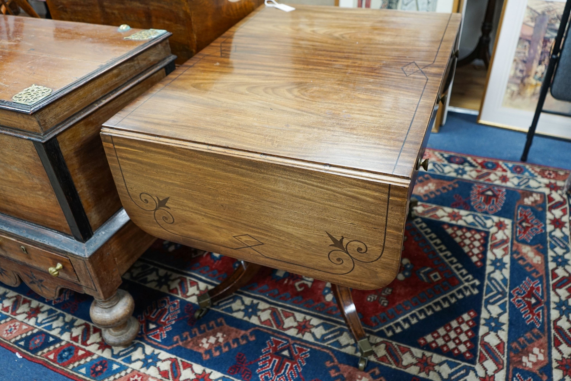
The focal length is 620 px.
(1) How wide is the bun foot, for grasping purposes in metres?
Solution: 0.12 m.
